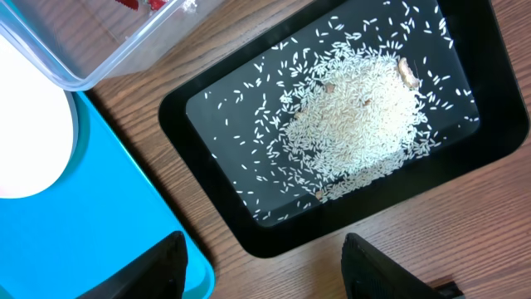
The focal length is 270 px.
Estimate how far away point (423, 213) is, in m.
0.292
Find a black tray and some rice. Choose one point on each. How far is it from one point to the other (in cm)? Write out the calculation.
Black tray: pixel (189, 126), depth ≈ 27.7 cm
Rice: pixel (357, 124), depth ≈ 26.5 cm
Offset across the image ≈ 16.8 cm
Depth offset = 27.7 - 26.5 = 1.2 cm
Distance = sqrt(offset across the image^2 + depth offset^2) = sqrt(16.8^2 + 1.2^2) = 16.8 cm
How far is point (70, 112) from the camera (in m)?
0.278
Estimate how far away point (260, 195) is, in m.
0.297
